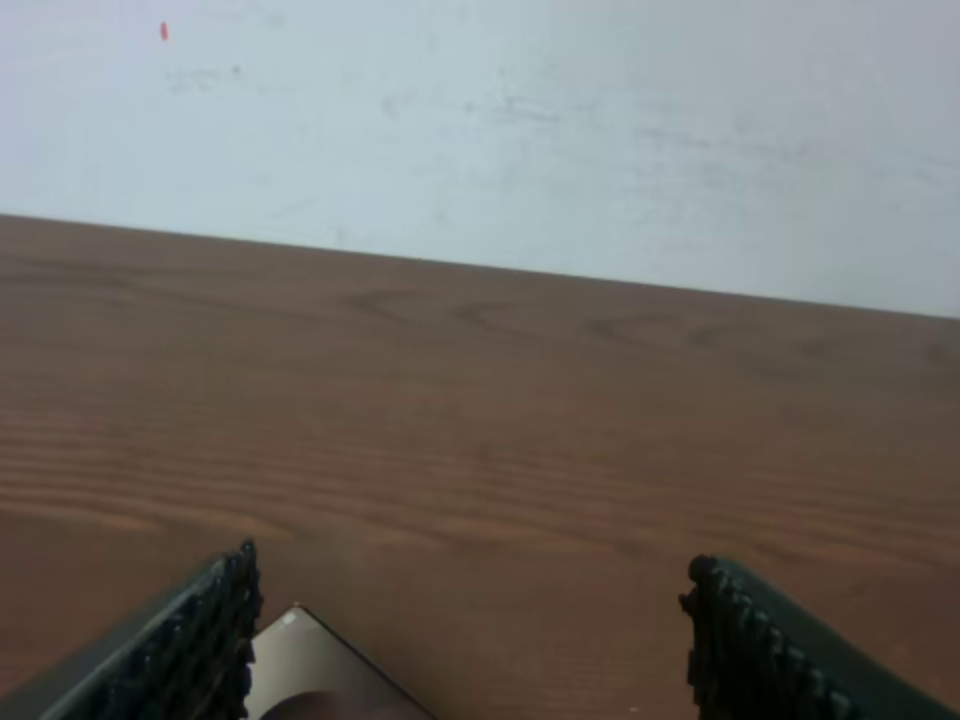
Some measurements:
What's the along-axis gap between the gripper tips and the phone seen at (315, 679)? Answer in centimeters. 9.4 cm.
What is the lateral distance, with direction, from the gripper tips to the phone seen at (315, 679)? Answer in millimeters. Left 65 mm.
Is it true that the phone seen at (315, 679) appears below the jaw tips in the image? Yes.
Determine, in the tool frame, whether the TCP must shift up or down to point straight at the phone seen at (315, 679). Down.
